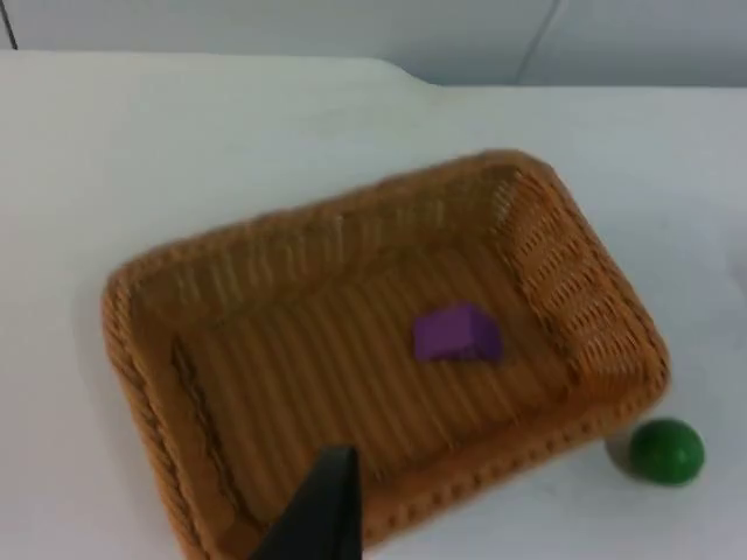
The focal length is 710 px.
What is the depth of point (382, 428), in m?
0.45
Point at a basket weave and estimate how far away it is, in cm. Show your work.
Pixel: (260, 344)
Opposite edges: (143, 440), (615, 266)
Size in the image = √((615 - 143)² + (440 - 266)²) = 503 px
True size ≈ 30.7 cm
Distance from the camera = focal length × true size / size in the image = 710 × 30.7 / 503 = 43.3 cm
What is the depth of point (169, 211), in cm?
51.2
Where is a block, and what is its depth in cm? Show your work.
Pixel: (452, 333)
Opposite edges: (413, 331), (498, 331)
Size in the image = 498 - 413 = 85 px
True size ≈ 5.9 cm
Distance from the camera = focal length × true size / size in the image = 710 × 5.9 / 85 = 49.3 cm
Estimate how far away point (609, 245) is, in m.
0.57
